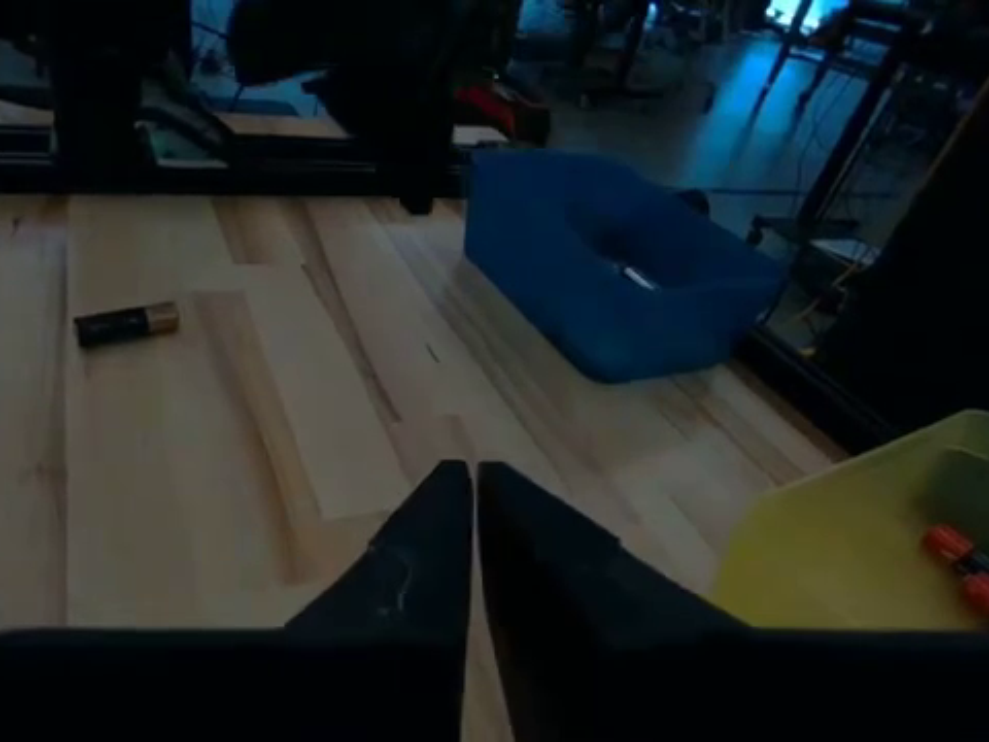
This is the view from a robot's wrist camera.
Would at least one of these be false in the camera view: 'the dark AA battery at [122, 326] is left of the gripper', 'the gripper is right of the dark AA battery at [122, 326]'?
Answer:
no
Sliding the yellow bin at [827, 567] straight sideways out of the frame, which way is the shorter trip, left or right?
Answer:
right
